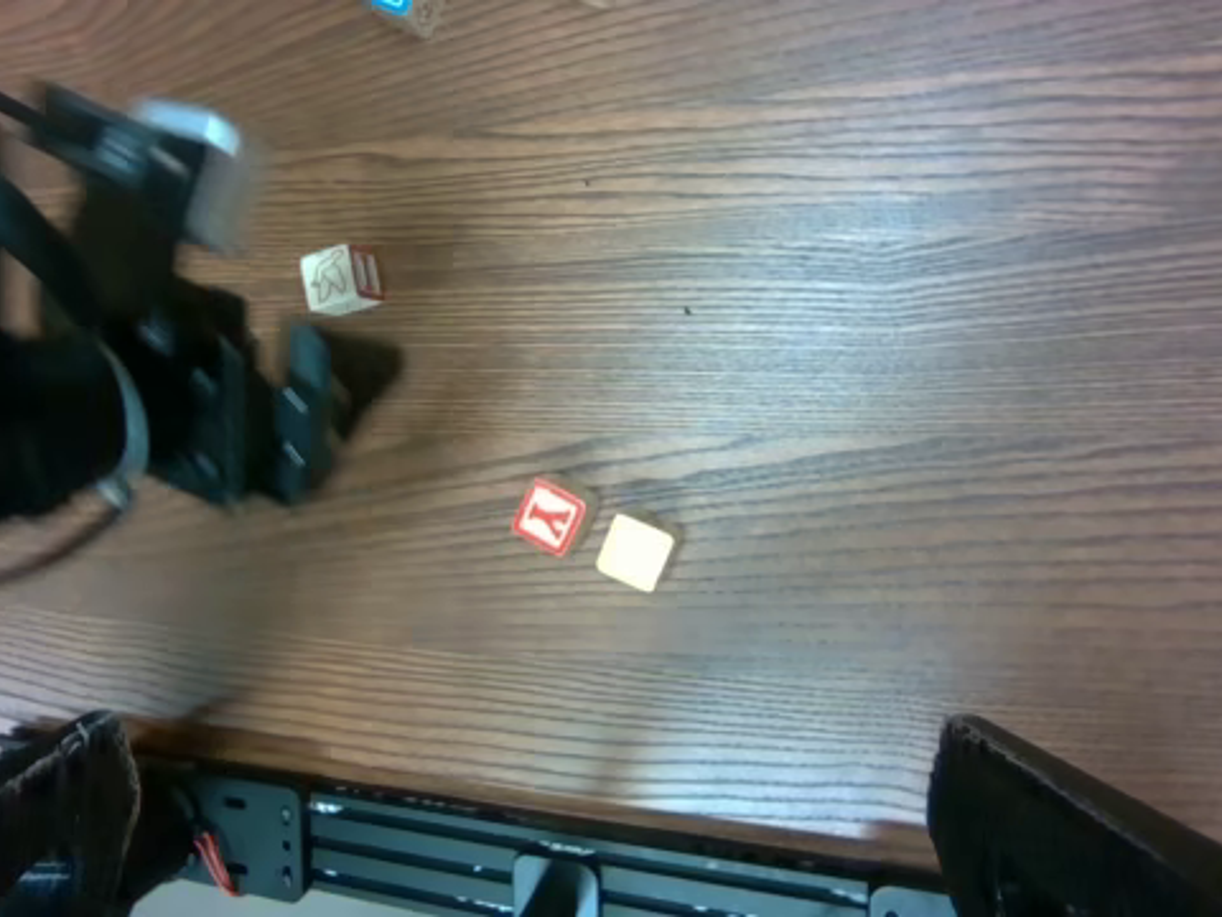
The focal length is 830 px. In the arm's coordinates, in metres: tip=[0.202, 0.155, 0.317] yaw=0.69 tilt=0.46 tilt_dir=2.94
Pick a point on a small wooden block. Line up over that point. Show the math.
Small wooden block: at (640, 546)
Where the gripper would land: (729, 481)
Error right in the image ≈ -0.038 m
Error up in the image ≈ -0.029 m
Image right, in the arm's axes = (cos(yaw), sin(yaw)) = (cos(0.69), sin(0.69)) = (0.771, 0.637)
Image up, in the arm's axes = (-sin(yaw), cos(yaw)) = (-0.637, 0.771)
Move = error right * image right + error up * image up = -0.038 * (0.771, 0.637) + (-0.029) * (-0.637, 0.771) = (-0.011, -0.047) m
Goal = tip + move = (0.202, 0.155) + (-0.011, -0.047) = (0.191, 0.108) m
Length of the move = sqrt((-0.011)^2 + (-0.047)^2) = 0.048 m
Lined up already (within 0.02 m)? 0.048 >= 0.02, so no
